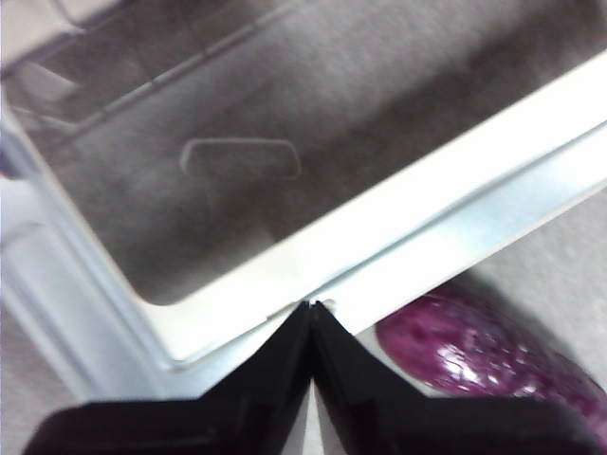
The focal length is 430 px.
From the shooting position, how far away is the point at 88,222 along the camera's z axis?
182mm

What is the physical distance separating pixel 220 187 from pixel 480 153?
0.104 metres

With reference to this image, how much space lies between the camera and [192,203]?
0.609 feet

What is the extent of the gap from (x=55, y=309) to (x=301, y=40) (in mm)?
135

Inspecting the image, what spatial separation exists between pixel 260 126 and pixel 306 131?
0.020 meters

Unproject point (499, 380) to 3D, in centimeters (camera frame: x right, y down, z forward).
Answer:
(7.8, 6.3, 17.9)

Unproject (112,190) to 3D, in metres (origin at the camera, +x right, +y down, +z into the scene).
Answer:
(-0.083, -0.016, 0.180)

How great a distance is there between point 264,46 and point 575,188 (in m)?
0.129

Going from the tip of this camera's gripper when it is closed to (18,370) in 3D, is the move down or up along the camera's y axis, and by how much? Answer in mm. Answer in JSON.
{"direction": "down", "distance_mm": 33}

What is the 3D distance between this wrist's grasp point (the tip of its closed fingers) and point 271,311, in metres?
0.028

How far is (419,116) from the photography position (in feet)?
0.625

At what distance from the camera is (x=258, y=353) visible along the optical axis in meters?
0.096

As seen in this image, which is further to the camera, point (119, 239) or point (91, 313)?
point (119, 239)

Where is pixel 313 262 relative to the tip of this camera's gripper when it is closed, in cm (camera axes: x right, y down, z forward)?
(0.0, -1.8, 2.2)

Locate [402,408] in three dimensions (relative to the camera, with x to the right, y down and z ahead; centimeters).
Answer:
(1.2, 2.3, 5.6)

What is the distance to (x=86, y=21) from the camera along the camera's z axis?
14.3 cm

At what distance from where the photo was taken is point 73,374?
0.142 metres

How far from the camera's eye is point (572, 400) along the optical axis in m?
0.195

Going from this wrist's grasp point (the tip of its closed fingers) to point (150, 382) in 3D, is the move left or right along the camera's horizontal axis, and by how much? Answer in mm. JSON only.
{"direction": "left", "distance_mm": 55}

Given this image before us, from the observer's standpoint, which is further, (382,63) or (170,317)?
(382,63)

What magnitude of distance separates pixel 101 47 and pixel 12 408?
16.3cm

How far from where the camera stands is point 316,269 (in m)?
0.146

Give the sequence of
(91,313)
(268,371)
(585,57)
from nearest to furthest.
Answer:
(268,371)
(91,313)
(585,57)

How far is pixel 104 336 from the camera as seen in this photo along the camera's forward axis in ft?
0.462

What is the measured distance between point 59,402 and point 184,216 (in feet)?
0.339

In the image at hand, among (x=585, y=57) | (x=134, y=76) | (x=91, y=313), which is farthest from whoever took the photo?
(x=585, y=57)
